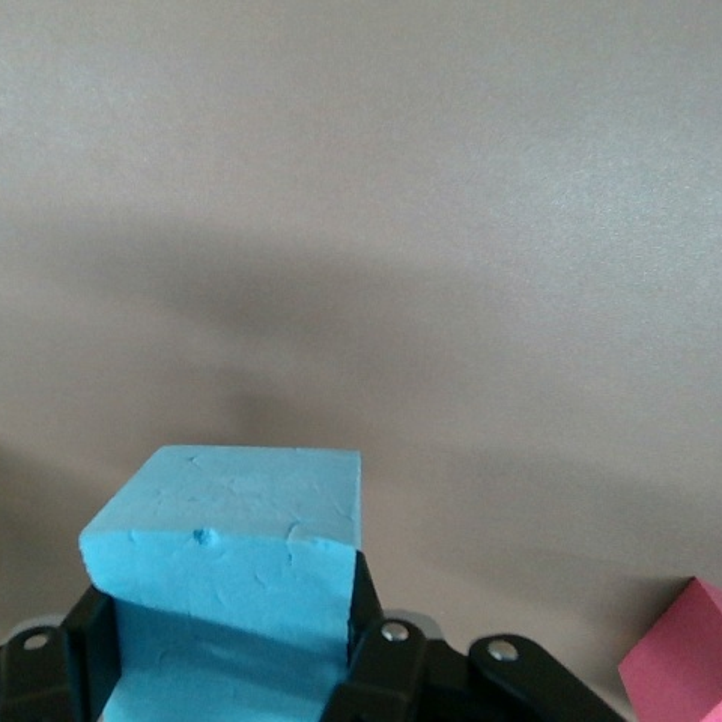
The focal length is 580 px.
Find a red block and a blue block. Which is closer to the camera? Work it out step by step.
Red block: pixel (688, 673), depth: about 23.7 cm
Blue block: pixel (223, 549), depth: about 11.9 cm
Comparison: 11.9 < 23.7
Closer to the camera: blue block
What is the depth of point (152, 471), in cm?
15.4
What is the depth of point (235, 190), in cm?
28.8
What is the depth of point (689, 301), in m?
0.244
